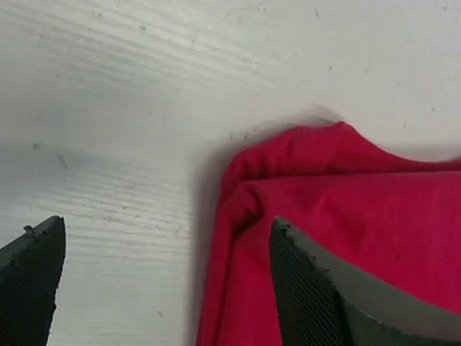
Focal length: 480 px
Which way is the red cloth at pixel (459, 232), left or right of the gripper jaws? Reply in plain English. In the photo, the red cloth at pixel (459, 232) is found to the right of the gripper.
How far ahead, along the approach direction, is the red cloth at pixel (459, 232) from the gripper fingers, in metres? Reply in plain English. The red cloth at pixel (459, 232) lies ahead of the gripper tips, along the gripper axis, by 0.065m.
